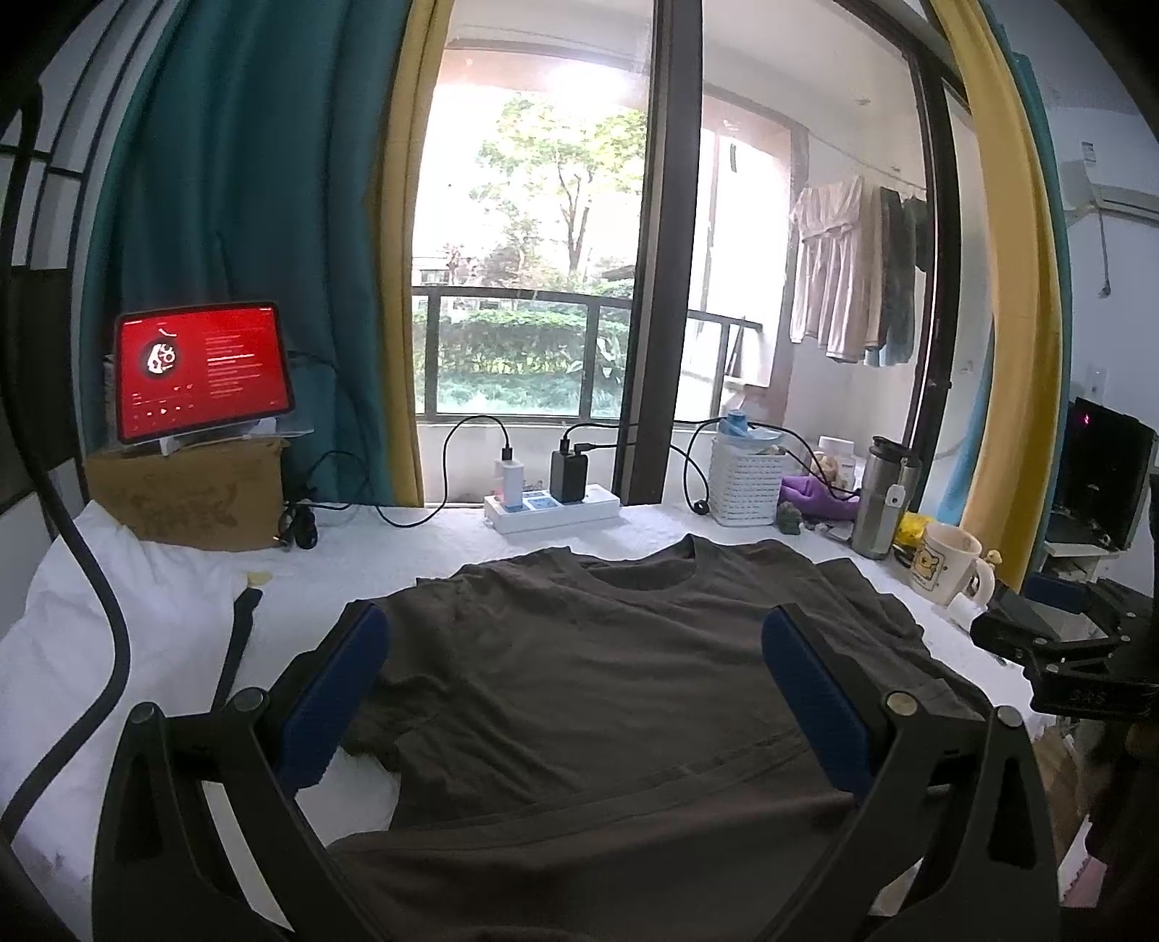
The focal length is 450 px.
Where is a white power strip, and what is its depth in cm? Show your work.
Pixel: (541, 511)
Opposite edges: (486, 516), (619, 500)
Size in pixels = √((619 - 486)² + (516 - 500)²) = 134 px
Actual size ≈ 19.3 cm
Depth = focal length · actual size / size in pixels = 450 · 19.3 / 134 = 64.8 cm
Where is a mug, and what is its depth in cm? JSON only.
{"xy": [947, 561], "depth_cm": 40.8}
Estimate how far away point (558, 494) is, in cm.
62.2
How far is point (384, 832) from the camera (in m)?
0.17
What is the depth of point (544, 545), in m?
0.55
